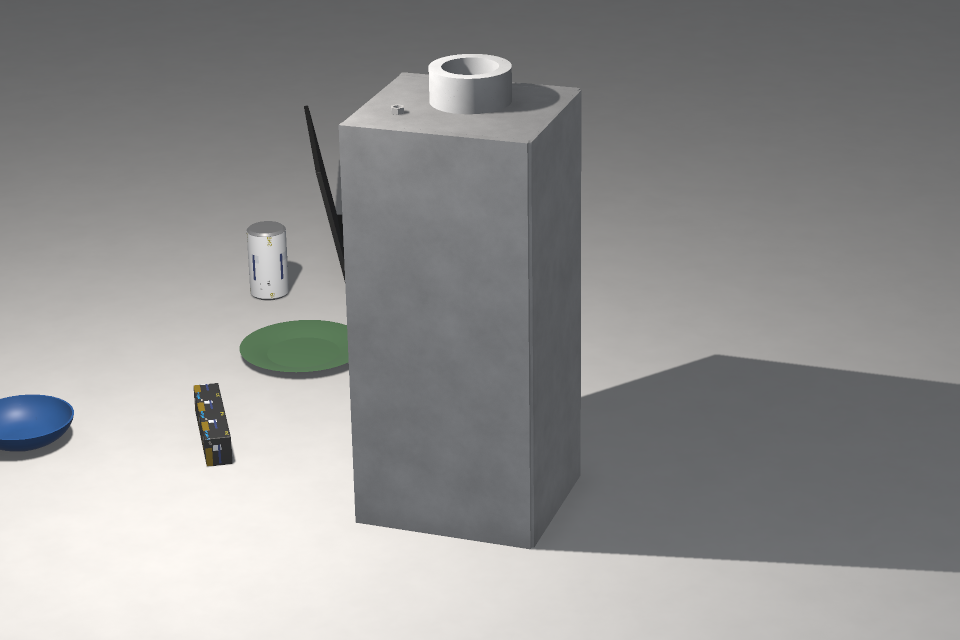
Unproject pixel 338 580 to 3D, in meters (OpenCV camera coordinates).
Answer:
(-0.187, 0.344, 3.021)

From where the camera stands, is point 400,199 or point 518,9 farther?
point 518,9

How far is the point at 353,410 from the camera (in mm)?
3095

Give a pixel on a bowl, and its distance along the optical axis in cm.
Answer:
(32,421), 345.6 cm

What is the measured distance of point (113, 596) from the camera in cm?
299.2

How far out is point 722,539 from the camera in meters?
3.11

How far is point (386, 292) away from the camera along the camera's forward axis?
3006mm

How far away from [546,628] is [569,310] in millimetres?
462

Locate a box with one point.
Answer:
[212,425]

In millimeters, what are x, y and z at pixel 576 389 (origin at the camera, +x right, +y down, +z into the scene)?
(135, 97, 3207)

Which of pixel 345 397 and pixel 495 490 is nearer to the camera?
pixel 495 490

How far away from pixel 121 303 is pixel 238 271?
0.754ft

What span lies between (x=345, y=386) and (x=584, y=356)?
0.39 metres

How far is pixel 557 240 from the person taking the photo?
3026mm

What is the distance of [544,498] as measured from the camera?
3114mm

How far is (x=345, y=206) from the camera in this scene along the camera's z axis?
2976 millimetres

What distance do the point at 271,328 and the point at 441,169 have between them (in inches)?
35.71

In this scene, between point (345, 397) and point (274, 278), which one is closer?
point (345, 397)

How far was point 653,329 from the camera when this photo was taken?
147.69 inches
